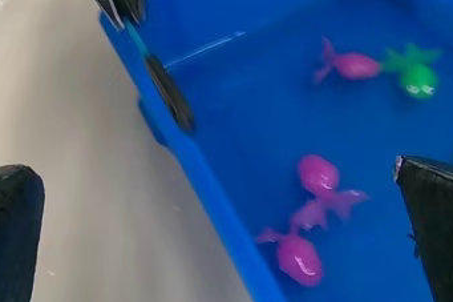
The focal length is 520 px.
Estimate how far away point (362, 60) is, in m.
0.292
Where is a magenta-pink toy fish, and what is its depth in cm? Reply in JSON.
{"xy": [355, 65], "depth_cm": 29.1}
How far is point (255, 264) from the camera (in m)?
0.204
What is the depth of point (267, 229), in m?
0.257
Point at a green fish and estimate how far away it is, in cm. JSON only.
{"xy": [416, 79], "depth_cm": 28.1}
